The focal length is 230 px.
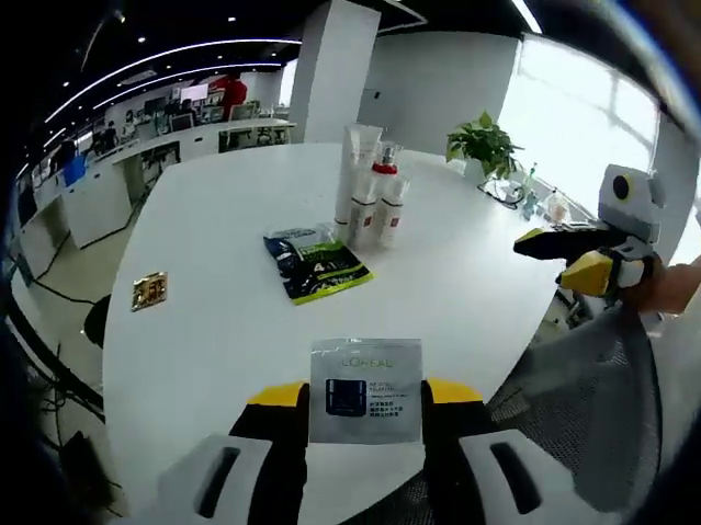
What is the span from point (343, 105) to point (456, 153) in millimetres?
2018

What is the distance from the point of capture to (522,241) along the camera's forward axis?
15.9cm

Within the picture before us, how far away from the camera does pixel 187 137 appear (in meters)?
1.554

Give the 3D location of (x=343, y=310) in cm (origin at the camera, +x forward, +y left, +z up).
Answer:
(26.9, 0.8, -5.7)

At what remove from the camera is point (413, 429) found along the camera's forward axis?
9.3 cm

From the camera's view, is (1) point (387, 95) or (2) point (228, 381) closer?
(2) point (228, 381)

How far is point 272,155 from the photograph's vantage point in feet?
2.626

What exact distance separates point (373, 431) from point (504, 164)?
122.1 cm

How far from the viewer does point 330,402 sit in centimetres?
10.5

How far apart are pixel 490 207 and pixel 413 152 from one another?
0.746 m

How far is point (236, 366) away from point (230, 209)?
0.343 m

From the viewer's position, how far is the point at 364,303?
28.3 cm

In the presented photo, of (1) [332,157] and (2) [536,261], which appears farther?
(1) [332,157]

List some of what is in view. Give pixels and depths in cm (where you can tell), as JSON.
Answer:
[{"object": "clear sachet", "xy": [365, 374]}, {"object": "potted plant", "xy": [482, 144], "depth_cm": 86.1}, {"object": "tall white tube", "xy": [348, 170], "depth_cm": 30.9}, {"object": "small gold packet", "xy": [149, 289]}, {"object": "white table", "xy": [219, 317], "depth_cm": 23.3}, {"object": "dark pouch", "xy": [315, 263], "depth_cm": 32.0}]

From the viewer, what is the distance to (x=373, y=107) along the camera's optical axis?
9.725 ft

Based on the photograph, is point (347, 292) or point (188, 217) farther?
point (188, 217)

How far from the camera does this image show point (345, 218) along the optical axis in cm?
34.8

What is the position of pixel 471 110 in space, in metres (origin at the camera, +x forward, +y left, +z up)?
(1.945, -1.324, 1.763)
